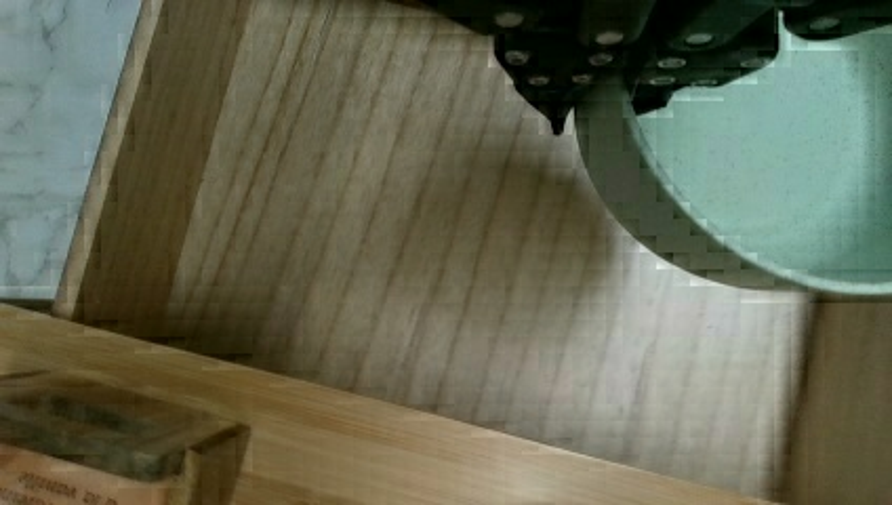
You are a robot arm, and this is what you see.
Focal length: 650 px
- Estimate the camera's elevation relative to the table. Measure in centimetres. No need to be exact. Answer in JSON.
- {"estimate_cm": 34}
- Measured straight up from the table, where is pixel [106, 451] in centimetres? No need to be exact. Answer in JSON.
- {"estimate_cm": 16}
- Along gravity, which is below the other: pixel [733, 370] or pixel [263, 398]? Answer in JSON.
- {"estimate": "pixel [733, 370]"}
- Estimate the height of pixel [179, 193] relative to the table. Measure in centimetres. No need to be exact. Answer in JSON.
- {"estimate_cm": 2}
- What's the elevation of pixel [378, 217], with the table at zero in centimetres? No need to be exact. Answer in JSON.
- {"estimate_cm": 0}
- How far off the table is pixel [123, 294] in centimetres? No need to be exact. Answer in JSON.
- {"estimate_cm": 5}
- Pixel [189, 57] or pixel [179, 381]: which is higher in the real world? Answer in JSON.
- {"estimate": "pixel [179, 381]"}
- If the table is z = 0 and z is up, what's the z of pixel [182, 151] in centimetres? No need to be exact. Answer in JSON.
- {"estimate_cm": 3}
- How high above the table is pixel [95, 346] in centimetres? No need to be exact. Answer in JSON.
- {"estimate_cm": 10}
